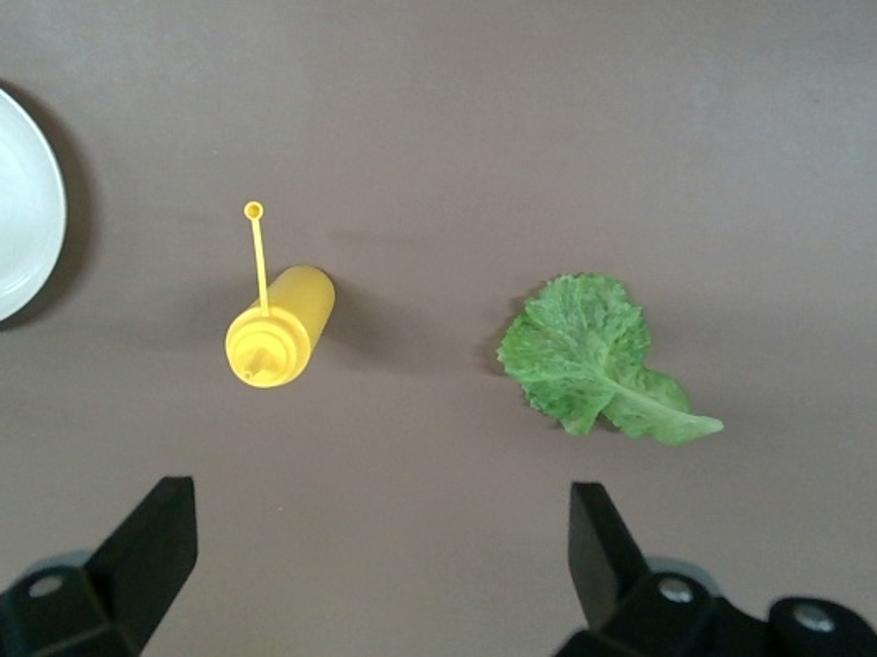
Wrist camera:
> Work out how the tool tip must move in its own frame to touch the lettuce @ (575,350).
Go 12.3 centimetres right, 4.3 centimetres down and 31.4 centimetres forward.
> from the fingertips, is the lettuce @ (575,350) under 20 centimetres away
No.
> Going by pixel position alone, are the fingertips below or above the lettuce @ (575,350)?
The fingertips appear below the lettuce @ (575,350) in the frame.
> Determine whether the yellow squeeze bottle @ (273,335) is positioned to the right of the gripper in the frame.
No.
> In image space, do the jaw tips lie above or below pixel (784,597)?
In the photo, the jaw tips are above pixel (784,597).
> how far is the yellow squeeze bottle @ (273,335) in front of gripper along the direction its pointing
Around 18.3 centimetres forward.
